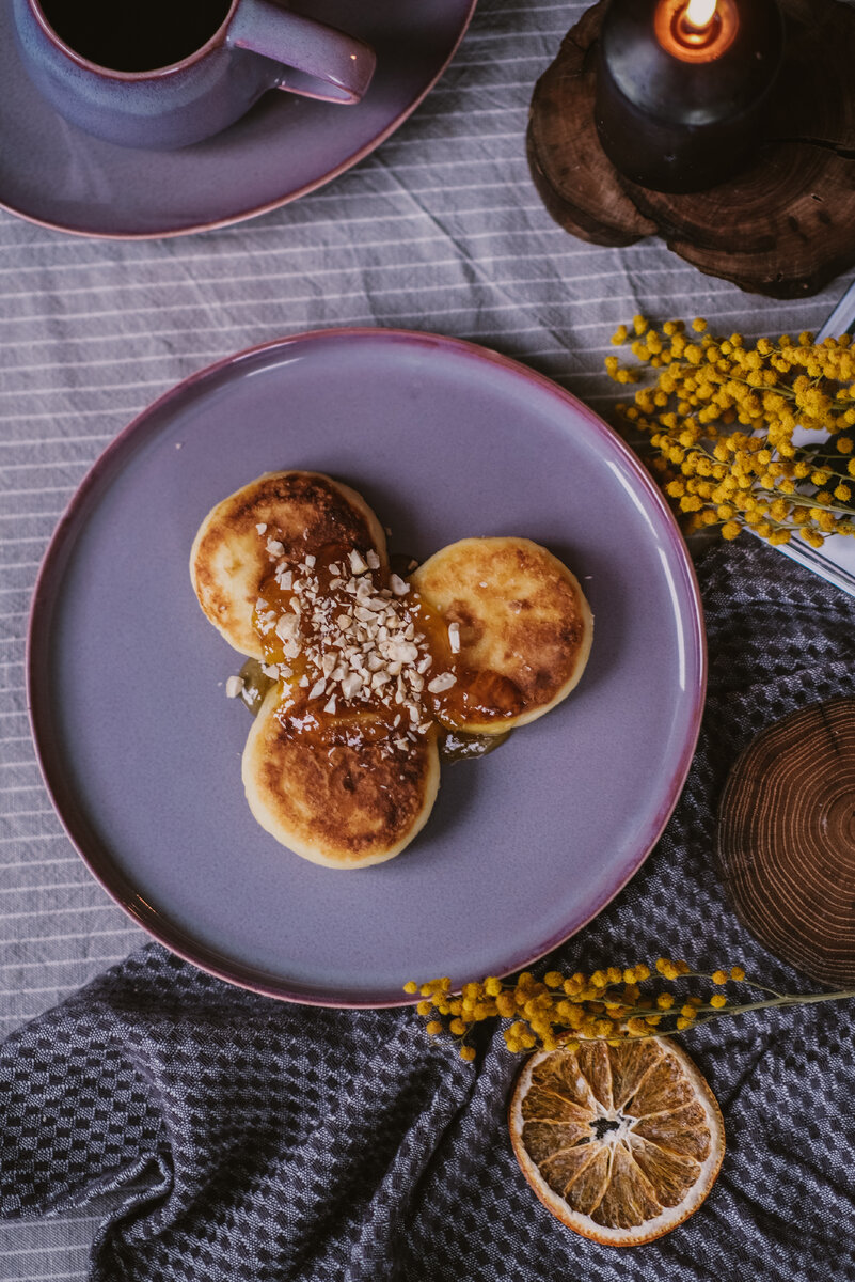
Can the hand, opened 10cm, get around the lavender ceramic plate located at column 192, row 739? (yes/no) No.
